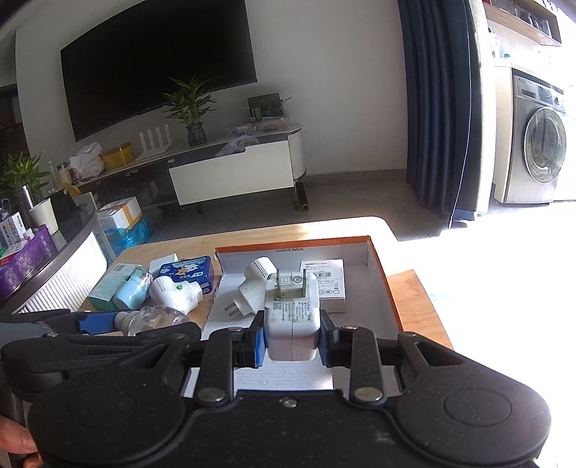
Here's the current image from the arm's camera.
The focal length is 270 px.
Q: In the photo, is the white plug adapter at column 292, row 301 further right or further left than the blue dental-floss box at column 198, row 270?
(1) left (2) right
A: (2)
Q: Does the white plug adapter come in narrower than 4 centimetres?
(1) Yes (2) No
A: (1)
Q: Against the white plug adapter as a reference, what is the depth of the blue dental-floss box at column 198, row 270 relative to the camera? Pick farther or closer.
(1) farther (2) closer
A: (1)
